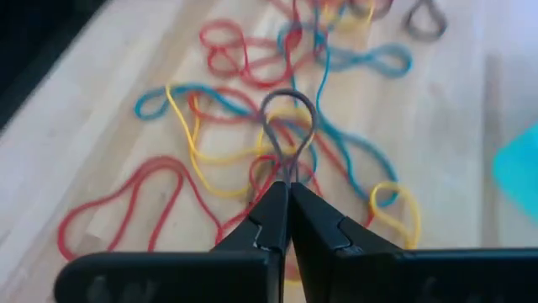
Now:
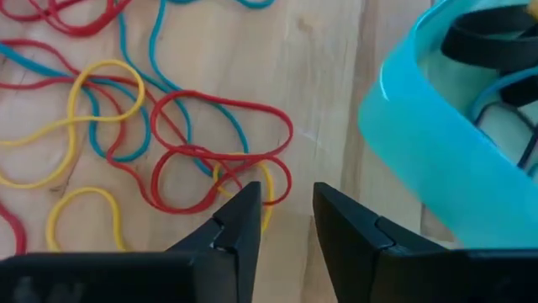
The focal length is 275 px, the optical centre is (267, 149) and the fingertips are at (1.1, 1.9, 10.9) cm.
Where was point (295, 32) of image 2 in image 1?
[427, 97]
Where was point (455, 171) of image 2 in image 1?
out of view
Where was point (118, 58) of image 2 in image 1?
[291, 106]
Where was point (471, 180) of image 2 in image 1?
out of view
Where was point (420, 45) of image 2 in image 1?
out of view
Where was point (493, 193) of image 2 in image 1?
out of view
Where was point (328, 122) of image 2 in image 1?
[463, 171]
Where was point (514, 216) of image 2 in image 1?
out of view
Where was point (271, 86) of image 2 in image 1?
[410, 137]
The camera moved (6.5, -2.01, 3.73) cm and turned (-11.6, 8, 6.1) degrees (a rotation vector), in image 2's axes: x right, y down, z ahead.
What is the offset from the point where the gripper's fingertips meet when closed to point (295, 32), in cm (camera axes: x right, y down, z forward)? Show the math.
Match in image 1: (427, 97)
Lens distortion: small
Corrected for the turn = (427, 97) rotated by (11.6, -8, -6.1) degrees = (378, 27)
Disparity in x = 378 - 295 = 83 px
Pixels from centre = 378 - 267 = 111 px
Depth = (focal length * move right - pixels from centre * move ahead) / disparity = (275 * 6.5 - 111 * 3.73) / 83 = (1787.5 - 414.03) / 83 = 1373.47 / 83 = 16.5 cm
Right of the camera = (x - centre x) * depth / focal length = (295 - 267) * 16.5 / 275 = 1.7 cm
Down from the camera = (y - centre y) * depth / focal length = (32 - 149) * 16.5 / 275 = -7.0 cm
Offset = (right, down, depth) - fingertips = (1.7, -7.0, 16.5) - (1.1, 1.9, 10.9) = (0.6, -8.9, 5.6) cm
Between the fingers? no
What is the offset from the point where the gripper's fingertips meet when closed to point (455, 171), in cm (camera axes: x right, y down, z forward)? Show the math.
Match in image 1: out of view, so can't triangulate
Depth: about 10.1 cm
Right of the camera = (x - centre x) * depth / focal length = (455 - 267) * 10.1 / 275 = 6.9 cm
Down from the camera = (y - centre y) * depth / focal length = (171 - 149) * 10.1 / 275 = 0.8 cm
Offset = (right, down, depth) - fingertips = (6.9, 0.8, 10.1) - (1.1, 1.9, 10.9) = (5.8, -1.1, -0.8) cm
Between the fingers? no
